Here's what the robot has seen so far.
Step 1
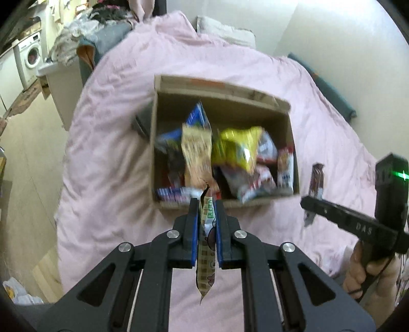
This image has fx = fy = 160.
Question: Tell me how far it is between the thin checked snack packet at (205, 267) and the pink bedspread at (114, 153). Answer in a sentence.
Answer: They're about 0.300 metres apart.

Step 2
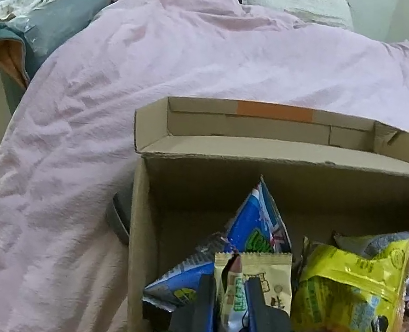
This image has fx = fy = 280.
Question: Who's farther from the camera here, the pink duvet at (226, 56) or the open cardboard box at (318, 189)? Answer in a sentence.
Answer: The pink duvet is more distant.

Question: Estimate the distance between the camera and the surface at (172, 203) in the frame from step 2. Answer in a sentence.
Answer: The surface at (172, 203) in the frame from step 2 sits about 0.240 metres away.

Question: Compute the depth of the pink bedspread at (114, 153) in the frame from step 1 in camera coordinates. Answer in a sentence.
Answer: The camera is 0.299 metres from the pink bedspread at (114, 153) in the frame from step 1.

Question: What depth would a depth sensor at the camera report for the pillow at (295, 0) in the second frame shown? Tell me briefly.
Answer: Looks like 1.211 metres.

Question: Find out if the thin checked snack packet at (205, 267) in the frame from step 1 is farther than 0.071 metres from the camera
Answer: yes

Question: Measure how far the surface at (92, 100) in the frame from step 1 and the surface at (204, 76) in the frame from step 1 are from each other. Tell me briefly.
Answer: About 0.441 metres apart.

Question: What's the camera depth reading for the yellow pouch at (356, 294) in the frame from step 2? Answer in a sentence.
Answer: The depth is 0.136 metres.

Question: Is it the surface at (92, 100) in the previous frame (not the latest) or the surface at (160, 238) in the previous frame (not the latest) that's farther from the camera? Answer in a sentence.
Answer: The surface at (92, 100) in the previous frame (not the latest) is further away.

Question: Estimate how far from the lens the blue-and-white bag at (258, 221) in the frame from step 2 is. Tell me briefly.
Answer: Maybe 0.173 metres.

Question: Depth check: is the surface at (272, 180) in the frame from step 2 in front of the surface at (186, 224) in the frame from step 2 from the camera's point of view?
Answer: yes

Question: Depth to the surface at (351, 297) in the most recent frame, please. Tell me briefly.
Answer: Depth: 0.139 metres.

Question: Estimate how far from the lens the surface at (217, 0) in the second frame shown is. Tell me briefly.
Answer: Looks like 0.795 metres.

